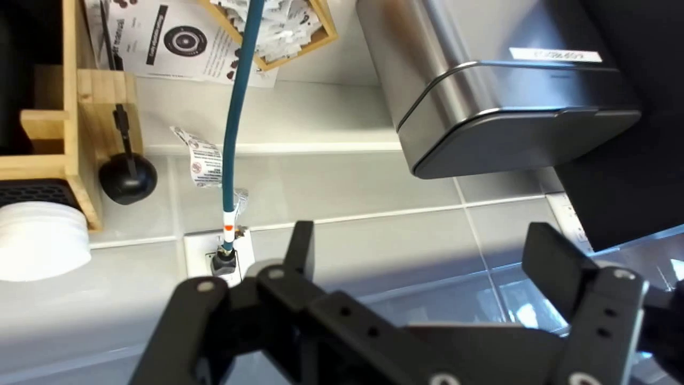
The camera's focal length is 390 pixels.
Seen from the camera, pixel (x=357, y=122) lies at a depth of 56.3 cm.
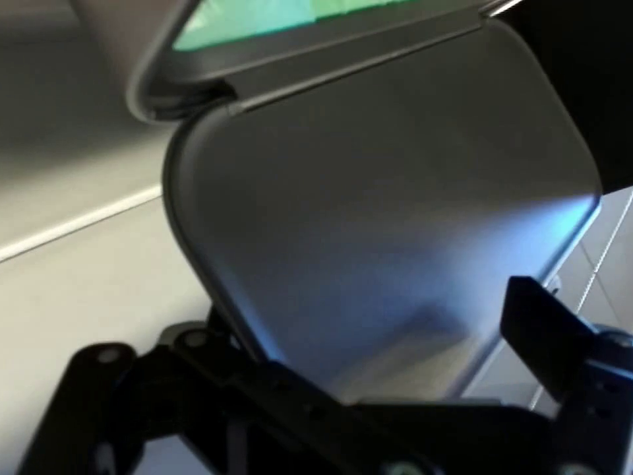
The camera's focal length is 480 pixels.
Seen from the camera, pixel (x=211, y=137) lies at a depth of 12.8 cm.
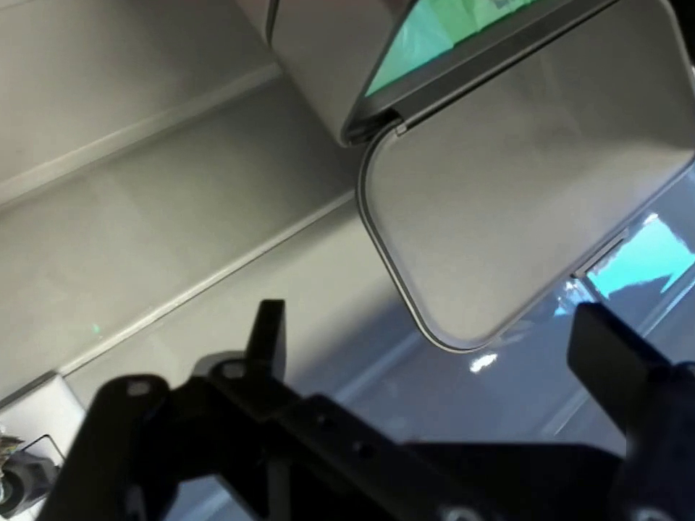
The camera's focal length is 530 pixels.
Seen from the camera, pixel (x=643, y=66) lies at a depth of 29.8 cm.
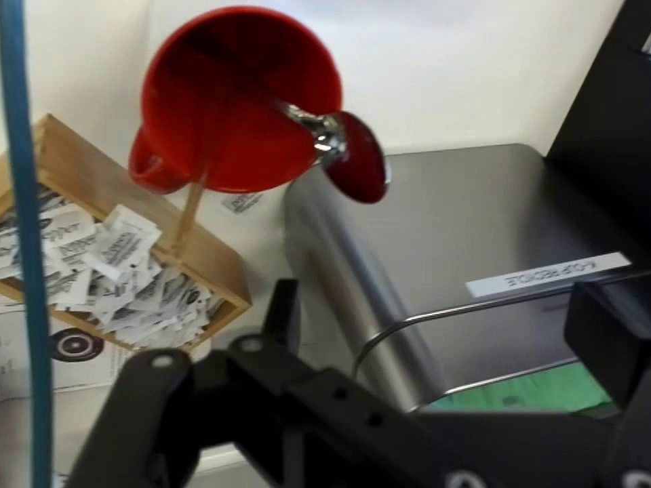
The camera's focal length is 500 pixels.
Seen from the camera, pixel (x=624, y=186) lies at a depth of 37.9 cm.
